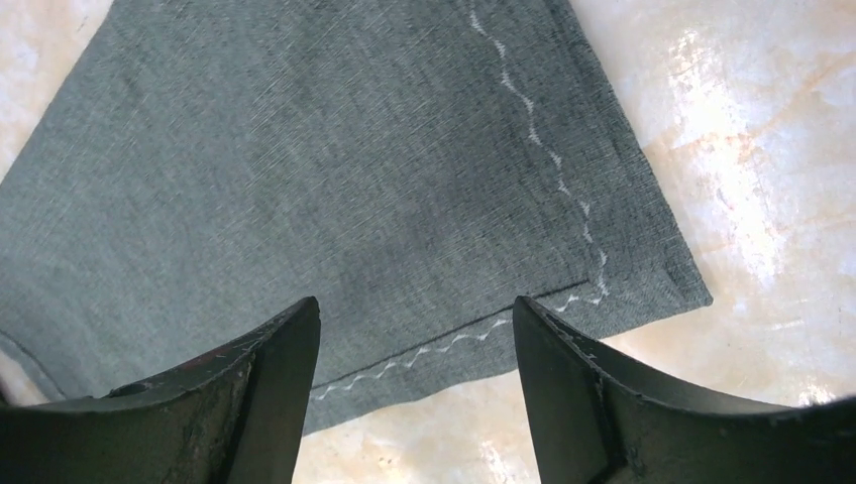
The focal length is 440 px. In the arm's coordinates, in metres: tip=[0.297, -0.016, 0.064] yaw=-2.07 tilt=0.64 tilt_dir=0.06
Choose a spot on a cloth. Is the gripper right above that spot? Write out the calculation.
Cloth: pixel (366, 153)
Spot straight below the gripper: (461, 254)
Error right in the picture ~ -0.045 m
Error up in the picture ~ 0.043 m
Picture right, in the arm's axes = (cos(yaw), sin(yaw)) = (cos(-2.07), sin(-2.07)) = (-0.479, -0.878)
Picture up, in the arm's axes = (-sin(yaw), cos(yaw)) = (0.878, -0.479)
Move = error right * picture right + error up * picture up = -0.045 * (-0.479, -0.878) + 0.043 * (0.878, -0.479) = (0.059, 0.019) m
Goal = tip + move = (0.297, -0.016) + (0.059, 0.019) = (0.356, 0.003) m
Distance to move = sqrt(0.059**2 + 0.019**2) = 0.062 m
Lined up (within 0.02 m)? 0.062 >= 0.02, so no
